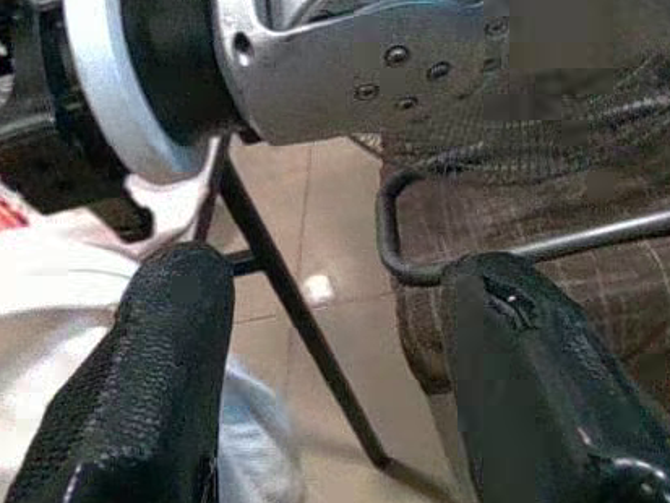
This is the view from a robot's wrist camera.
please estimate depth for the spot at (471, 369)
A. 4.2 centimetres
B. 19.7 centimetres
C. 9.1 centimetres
C.
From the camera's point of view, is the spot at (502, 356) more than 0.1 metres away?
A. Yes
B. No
B.
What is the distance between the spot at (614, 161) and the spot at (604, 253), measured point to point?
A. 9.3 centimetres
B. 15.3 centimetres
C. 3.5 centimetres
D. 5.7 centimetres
B.
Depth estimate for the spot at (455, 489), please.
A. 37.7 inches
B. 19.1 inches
A.
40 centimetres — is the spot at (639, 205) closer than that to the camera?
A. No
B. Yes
A.
